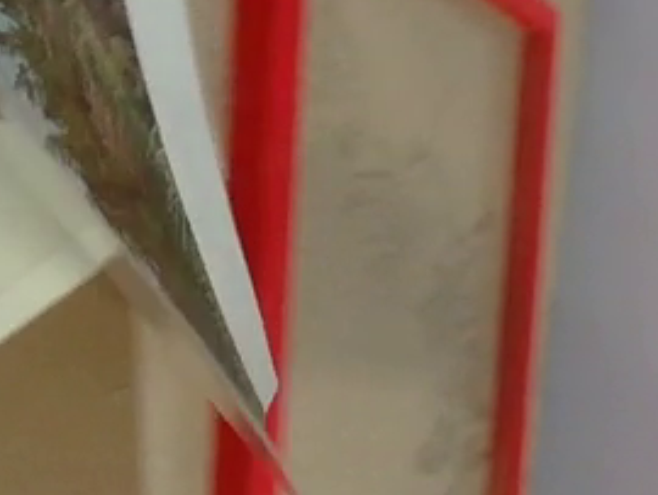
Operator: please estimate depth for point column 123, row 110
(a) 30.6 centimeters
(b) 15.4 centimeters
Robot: (a) 30.6 centimeters
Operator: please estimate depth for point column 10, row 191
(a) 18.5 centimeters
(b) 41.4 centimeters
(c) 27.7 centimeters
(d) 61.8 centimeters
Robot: (c) 27.7 centimeters
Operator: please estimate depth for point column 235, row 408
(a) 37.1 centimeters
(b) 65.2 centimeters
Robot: (a) 37.1 centimeters
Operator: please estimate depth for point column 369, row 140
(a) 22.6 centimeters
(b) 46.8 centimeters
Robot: (b) 46.8 centimeters
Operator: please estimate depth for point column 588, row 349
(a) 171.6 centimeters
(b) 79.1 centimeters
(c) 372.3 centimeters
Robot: (b) 79.1 centimeters
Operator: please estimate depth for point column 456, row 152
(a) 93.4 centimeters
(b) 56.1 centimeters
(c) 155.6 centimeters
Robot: (b) 56.1 centimeters
